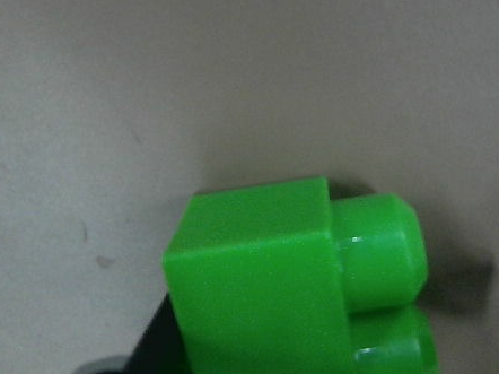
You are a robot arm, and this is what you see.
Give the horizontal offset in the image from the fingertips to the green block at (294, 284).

0.016m left

